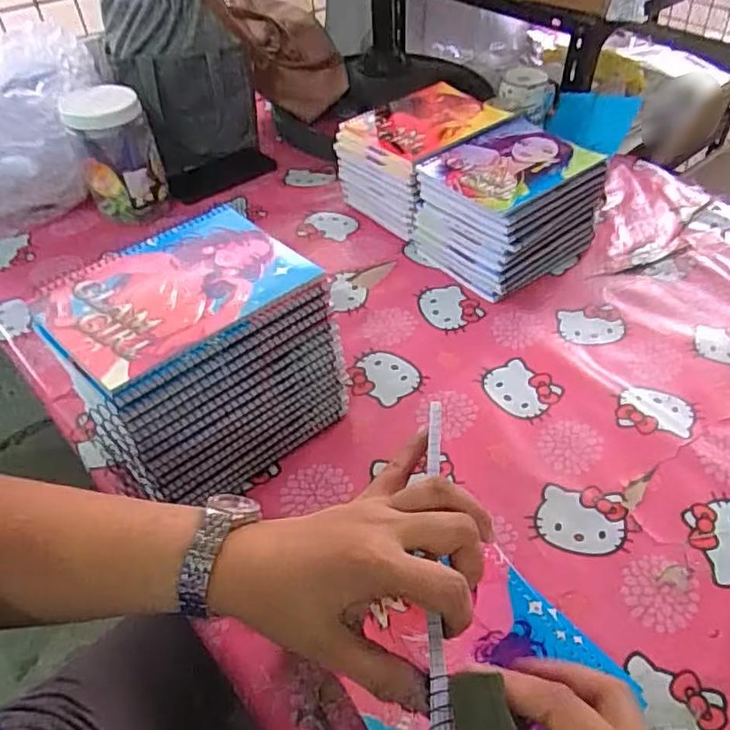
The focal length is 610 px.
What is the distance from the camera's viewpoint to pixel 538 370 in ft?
2.19

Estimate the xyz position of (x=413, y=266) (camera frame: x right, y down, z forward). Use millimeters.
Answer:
(68, -130, 824)

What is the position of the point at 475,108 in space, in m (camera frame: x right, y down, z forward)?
(0.159, -0.360, 0.875)

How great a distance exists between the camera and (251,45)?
978mm

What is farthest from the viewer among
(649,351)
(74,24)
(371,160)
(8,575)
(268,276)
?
(74,24)

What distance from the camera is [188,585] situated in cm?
31.0

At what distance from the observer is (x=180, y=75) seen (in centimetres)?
94.0

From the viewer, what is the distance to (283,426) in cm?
58.4

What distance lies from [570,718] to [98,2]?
1.10m

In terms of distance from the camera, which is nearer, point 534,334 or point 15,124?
point 534,334

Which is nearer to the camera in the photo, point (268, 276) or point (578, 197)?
point (268, 276)

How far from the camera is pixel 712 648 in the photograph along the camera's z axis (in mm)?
440

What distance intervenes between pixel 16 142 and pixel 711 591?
0.91m

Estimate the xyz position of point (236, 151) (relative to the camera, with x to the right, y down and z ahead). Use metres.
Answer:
(-0.197, -0.331, 1.007)

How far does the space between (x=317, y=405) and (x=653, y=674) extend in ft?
1.22

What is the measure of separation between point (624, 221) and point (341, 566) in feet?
2.49

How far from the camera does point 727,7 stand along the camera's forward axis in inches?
59.89

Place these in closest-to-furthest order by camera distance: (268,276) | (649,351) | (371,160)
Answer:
(268,276)
(649,351)
(371,160)

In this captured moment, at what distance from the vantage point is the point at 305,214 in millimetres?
917

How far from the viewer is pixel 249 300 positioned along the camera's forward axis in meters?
0.51

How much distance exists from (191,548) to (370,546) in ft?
0.31

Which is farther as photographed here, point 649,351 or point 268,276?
point 649,351

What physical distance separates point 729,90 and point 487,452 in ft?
4.64
